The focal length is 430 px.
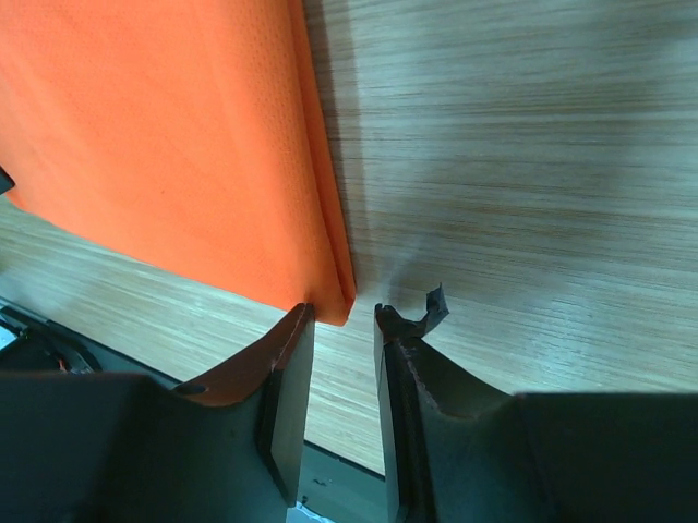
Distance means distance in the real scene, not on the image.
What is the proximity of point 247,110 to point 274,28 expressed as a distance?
0.93 inches

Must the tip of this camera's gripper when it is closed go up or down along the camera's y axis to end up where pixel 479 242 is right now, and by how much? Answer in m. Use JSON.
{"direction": "up", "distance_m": 0.023}

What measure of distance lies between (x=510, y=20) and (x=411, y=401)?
2.95 inches

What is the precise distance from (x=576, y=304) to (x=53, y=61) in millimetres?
199

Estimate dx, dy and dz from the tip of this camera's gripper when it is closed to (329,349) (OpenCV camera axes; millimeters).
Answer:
(-7, 22, 43)

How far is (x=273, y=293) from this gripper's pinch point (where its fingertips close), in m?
0.036

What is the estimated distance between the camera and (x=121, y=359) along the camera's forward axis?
39.1cm

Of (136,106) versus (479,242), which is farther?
(136,106)

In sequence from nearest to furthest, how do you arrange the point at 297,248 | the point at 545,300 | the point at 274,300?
the point at 545,300, the point at 297,248, the point at 274,300

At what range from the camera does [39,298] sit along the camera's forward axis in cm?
42.5

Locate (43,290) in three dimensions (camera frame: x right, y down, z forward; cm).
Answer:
(-29.0, 2.8, 39.9)

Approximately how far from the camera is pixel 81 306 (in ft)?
1.198

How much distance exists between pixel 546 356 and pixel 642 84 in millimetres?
80

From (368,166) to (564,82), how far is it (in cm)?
5.3

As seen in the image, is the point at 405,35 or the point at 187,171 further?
the point at 187,171

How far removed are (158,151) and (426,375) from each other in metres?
0.129

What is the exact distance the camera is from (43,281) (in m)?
0.380

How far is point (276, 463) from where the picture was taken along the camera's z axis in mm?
76

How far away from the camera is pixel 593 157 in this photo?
0.090 m

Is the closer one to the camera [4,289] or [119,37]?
[119,37]

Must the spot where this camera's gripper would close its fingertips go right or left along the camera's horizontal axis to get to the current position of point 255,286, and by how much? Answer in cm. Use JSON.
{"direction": "left", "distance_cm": 3.6}

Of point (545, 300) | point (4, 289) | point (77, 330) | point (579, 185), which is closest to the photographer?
point (579, 185)

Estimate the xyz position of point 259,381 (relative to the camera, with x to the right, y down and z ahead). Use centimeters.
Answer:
(-1.7, 2.2, 7.8)

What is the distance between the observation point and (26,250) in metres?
0.350

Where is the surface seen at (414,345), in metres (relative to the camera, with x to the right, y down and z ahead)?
(0.016, 0.020, 0.103)

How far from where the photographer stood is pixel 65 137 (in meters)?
0.191

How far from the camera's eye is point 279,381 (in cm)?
8.0
